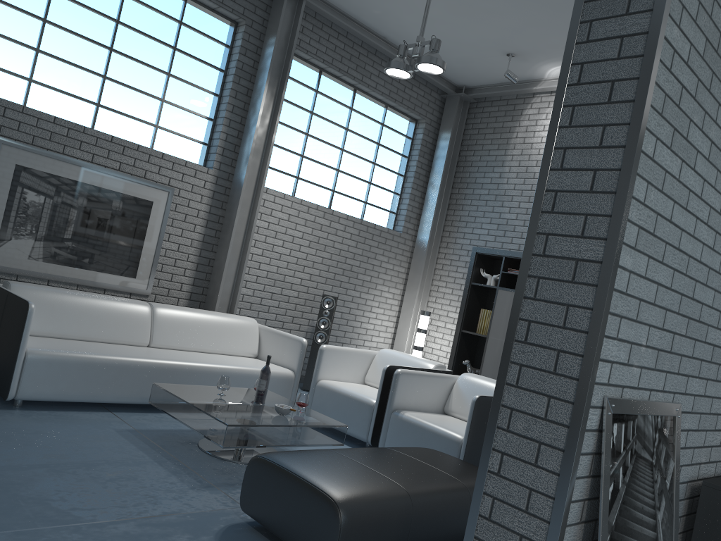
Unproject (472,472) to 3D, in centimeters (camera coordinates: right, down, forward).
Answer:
(59, 105, 326)

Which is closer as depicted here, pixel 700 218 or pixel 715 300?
pixel 700 218

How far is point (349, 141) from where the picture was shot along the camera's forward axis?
293 inches

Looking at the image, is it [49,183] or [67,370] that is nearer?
[67,370]

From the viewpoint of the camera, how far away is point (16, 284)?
433 cm

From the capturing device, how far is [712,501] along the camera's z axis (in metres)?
2.50

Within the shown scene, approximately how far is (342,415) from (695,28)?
11.7ft

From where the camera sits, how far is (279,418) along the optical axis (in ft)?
12.2

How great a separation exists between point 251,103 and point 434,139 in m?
2.92

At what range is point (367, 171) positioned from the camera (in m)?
7.69

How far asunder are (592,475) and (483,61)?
236 inches

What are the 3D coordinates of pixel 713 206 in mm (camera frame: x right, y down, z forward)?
(1352, -247, 2391)

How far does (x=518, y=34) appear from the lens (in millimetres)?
6256

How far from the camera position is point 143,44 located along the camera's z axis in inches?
221

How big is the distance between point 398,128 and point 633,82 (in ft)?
20.3

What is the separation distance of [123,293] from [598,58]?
4.66m

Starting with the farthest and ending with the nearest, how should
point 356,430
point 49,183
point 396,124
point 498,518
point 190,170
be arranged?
1. point 396,124
2. point 190,170
3. point 49,183
4. point 356,430
5. point 498,518

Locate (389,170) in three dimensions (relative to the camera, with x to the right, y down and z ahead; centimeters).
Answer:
(37, -127, 794)

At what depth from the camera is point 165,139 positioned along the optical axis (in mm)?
5869

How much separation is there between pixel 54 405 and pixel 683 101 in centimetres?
393

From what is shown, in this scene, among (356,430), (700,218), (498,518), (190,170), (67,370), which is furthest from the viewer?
(190,170)

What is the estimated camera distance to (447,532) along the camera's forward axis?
2.86 m

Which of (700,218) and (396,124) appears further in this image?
(396,124)
